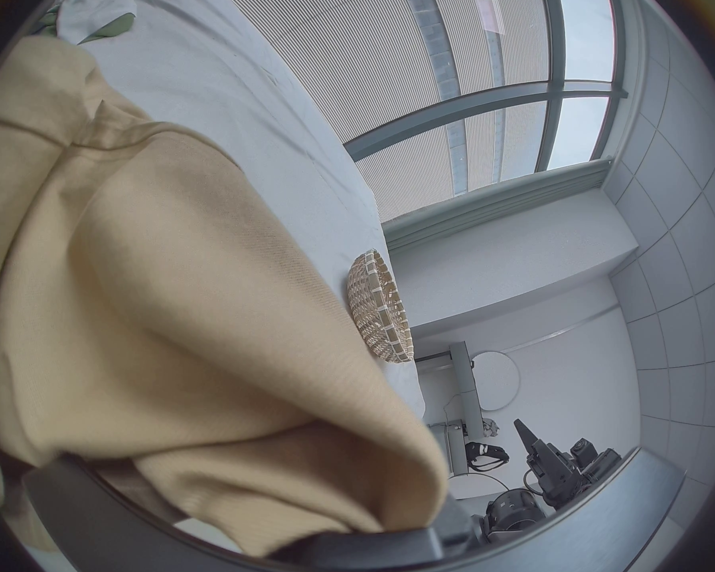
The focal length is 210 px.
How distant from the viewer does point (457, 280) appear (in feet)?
5.849

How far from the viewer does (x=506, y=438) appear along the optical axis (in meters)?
1.645

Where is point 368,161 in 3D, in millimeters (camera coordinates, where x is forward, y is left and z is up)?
(1258, -75, 826)

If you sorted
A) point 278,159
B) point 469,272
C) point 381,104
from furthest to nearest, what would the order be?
point 469,272 → point 381,104 → point 278,159

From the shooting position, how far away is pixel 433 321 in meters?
1.788

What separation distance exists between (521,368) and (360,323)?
250.2 cm

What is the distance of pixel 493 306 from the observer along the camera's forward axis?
169.8 centimetres

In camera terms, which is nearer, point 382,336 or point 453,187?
point 382,336

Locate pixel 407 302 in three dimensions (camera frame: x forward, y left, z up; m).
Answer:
(1.898, -0.469, -0.154)

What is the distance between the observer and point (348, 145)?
1.187m

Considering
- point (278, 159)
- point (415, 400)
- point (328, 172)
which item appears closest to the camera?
point (278, 159)

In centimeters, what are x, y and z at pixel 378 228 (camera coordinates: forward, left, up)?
(115.4, -11.7, 32.4)

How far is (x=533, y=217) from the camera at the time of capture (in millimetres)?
1616

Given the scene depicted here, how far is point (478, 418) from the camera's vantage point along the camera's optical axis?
5.264 ft

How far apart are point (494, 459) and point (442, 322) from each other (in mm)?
1455

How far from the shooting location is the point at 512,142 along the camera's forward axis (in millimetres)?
1142

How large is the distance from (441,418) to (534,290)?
5.543 feet

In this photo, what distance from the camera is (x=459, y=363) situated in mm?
1878

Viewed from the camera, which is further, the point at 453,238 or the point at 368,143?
the point at 453,238

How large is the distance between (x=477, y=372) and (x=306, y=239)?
8.082 feet

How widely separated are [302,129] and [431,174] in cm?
119.6

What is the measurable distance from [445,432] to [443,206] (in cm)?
212.3
